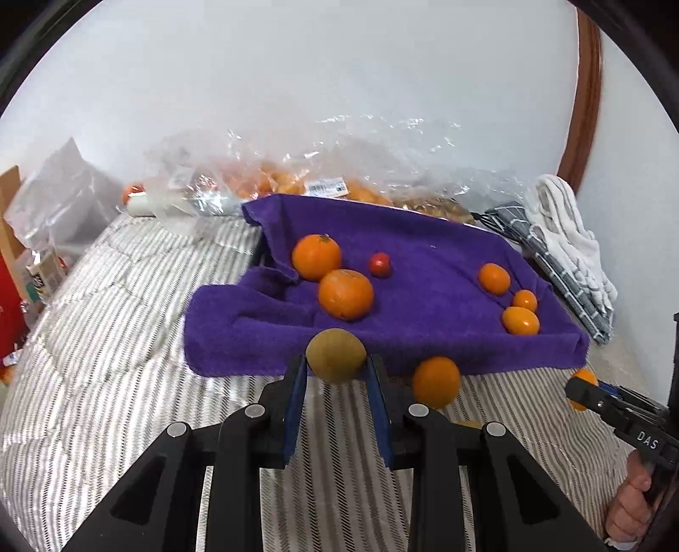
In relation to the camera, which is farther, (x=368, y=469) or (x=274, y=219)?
(x=274, y=219)

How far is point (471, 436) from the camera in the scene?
0.216 ft

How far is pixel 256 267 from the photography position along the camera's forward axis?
0.582 ft

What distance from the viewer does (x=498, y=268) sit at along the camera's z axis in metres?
0.252

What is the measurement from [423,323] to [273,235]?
0.151m

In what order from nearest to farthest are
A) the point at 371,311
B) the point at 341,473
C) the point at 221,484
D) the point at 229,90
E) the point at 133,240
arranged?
the point at 221,484 < the point at 341,473 < the point at 371,311 < the point at 133,240 < the point at 229,90

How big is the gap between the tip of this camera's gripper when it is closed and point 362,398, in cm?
4.4

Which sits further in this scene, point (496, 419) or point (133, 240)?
point (133, 240)

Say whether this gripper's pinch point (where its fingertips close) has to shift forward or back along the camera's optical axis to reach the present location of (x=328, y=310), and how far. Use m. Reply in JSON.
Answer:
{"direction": "forward", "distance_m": 0.056}

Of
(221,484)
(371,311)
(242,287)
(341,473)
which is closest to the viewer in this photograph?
(221,484)

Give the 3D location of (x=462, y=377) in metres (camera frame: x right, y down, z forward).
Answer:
(0.098, 0.064, 0.179)

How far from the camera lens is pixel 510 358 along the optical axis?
176mm

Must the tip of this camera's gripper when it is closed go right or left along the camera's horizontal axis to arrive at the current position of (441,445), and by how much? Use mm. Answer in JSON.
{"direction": "right", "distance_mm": 30}

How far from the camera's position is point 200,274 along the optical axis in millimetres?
217

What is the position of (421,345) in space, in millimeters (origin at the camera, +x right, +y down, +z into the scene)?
(53, 31, 152)

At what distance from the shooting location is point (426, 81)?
1.087 feet

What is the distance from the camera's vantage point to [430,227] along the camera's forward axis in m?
0.319

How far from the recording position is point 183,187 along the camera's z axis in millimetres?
272

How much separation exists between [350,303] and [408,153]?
1.036 ft

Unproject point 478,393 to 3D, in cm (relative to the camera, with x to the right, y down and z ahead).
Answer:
(10.9, 7.5, 16.8)

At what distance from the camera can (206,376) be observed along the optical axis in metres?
0.145

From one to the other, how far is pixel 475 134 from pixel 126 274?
61.1 cm

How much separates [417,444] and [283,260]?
18.2 centimetres

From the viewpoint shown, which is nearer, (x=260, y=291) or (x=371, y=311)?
(x=260, y=291)

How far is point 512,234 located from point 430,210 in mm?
167

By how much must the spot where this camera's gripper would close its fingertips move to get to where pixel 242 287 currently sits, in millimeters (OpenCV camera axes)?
(-56, -39, 19)

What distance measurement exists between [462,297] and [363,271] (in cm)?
10.8
